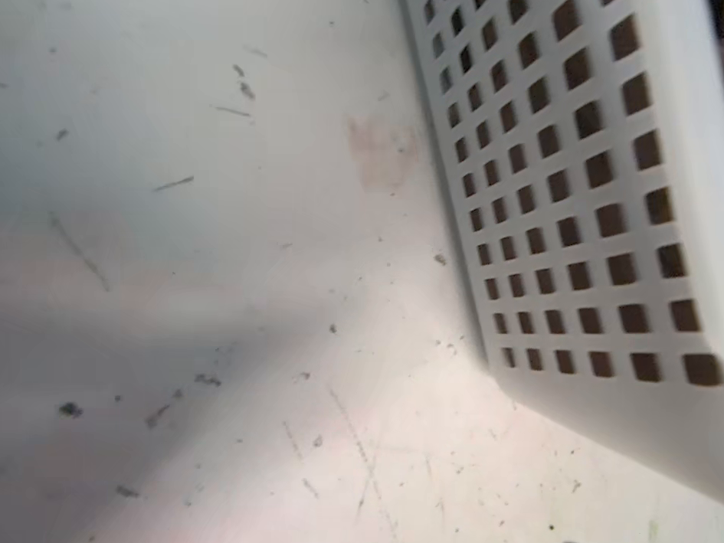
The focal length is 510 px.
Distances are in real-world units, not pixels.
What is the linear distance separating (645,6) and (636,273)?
0.165 ft

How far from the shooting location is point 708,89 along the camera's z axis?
0.273 ft

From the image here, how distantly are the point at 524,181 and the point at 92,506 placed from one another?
0.120 metres

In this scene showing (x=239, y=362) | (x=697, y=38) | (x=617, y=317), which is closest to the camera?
(x=697, y=38)

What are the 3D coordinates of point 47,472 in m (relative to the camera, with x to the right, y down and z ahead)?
(-0.059, 0.037, 0.117)

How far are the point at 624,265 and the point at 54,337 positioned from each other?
120mm

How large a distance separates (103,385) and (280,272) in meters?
0.045

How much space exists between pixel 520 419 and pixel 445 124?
0.343 ft

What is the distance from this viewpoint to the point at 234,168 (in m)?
0.143

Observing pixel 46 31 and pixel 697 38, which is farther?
pixel 46 31

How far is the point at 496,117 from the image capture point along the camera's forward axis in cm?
14.3

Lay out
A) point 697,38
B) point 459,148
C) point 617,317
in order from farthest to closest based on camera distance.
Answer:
point 459,148
point 617,317
point 697,38

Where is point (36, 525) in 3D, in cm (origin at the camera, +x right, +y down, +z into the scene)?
(-6.0, 4.6, 11.5)

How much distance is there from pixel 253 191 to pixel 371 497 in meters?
0.086

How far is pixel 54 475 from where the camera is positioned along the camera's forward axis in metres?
0.118

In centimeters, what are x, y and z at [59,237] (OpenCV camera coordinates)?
(-6.0, -0.7, 12.3)

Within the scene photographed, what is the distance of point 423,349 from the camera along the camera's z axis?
16.7 cm

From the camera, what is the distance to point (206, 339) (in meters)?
0.134

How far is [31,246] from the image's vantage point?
0.121 m

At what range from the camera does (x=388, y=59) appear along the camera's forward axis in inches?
6.75

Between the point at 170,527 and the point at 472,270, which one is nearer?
the point at 170,527

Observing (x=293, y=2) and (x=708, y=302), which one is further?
(x=293, y=2)

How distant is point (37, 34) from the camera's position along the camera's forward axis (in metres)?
0.125
